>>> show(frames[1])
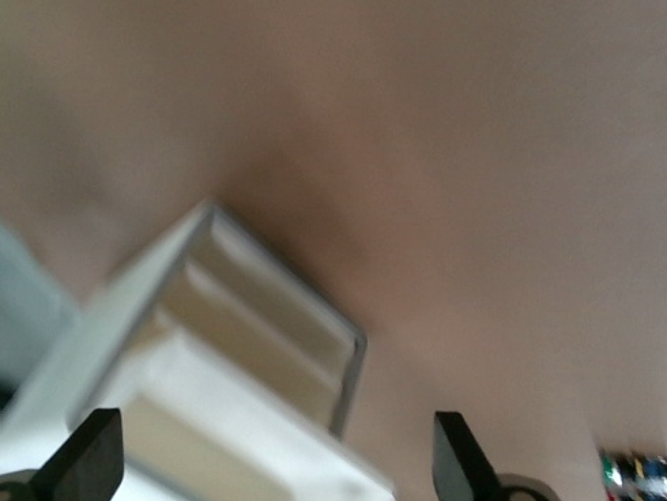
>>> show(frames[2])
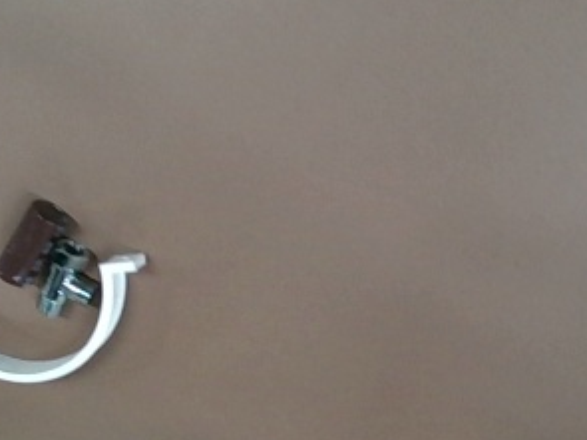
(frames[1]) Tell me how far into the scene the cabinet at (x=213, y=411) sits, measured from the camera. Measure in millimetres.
About 478 millimeters.

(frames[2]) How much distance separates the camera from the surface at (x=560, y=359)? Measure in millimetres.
About 547 millimeters.

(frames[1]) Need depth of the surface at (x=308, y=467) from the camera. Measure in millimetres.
About 519 millimeters.

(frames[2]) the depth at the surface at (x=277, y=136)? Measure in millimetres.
About 536 millimeters.

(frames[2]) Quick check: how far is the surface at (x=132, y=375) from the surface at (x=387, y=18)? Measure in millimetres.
About 322 millimeters.

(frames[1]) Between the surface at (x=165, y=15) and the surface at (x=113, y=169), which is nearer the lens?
The surface at (x=165, y=15).

